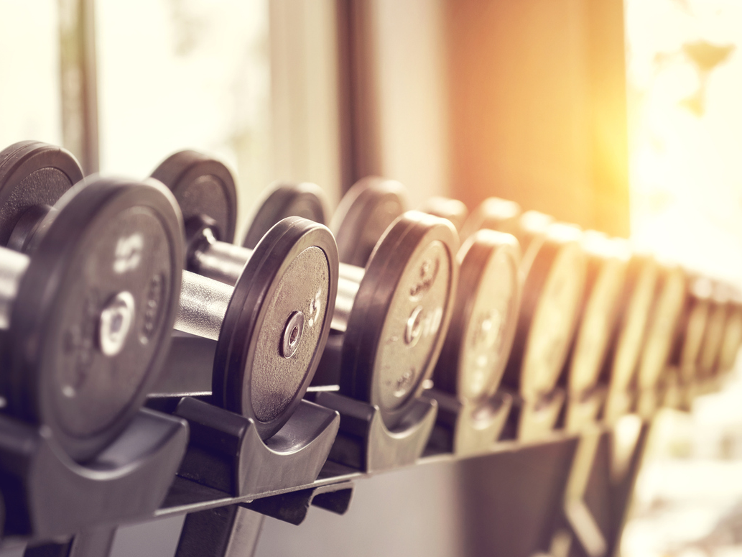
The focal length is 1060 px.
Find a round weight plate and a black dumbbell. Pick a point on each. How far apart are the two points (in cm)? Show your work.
Round weight plate: pixel (97, 311), depth ≈ 59.0 cm
Black dumbbell: pixel (203, 305), depth ≈ 77.3 cm
Gap in the image plane ≈ 3.7 cm
Depth gap = 77.3 - 59.0 = 18.3 cm
Total distance = √(gap in the image plane² + depth gap²) = √(3.7² + 18.3²) = 18.7 cm
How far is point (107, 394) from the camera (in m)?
0.612
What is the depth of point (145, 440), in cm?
62.7
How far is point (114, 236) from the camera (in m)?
0.589
